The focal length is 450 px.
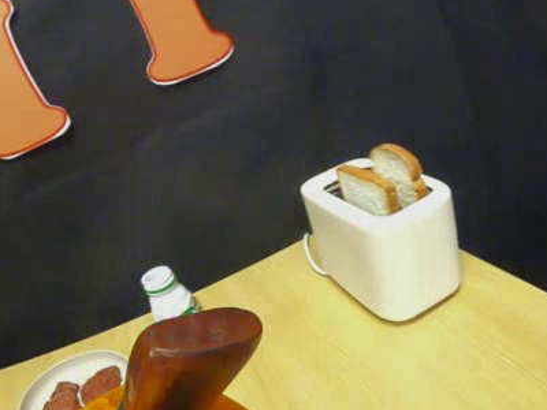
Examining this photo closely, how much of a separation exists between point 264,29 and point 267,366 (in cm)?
64.1

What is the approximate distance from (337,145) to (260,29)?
0.964 ft

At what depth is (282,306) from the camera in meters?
0.657

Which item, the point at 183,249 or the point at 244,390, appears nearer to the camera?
the point at 244,390

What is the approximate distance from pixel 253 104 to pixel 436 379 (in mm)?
597

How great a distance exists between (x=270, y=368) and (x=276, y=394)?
0.054m

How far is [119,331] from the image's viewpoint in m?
0.745

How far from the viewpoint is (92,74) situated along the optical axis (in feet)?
2.220

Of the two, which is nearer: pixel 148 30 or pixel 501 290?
pixel 501 290

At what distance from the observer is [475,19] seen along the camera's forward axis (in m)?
0.782

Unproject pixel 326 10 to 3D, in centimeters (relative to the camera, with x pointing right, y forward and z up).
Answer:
(12.4, 77.5, 42.1)

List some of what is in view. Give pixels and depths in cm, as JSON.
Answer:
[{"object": "spoon bowl", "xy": [186, 361], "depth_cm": 8.8}, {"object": "toaster", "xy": [387, 238], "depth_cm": 47.0}]

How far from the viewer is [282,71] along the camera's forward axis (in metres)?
0.788

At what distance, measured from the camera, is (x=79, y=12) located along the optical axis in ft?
2.087

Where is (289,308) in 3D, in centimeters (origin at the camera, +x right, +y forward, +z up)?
(2.9, 64.9, -17.6)

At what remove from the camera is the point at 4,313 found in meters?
0.754

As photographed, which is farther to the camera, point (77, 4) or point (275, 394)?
point (77, 4)

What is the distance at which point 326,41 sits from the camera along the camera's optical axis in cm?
79.4
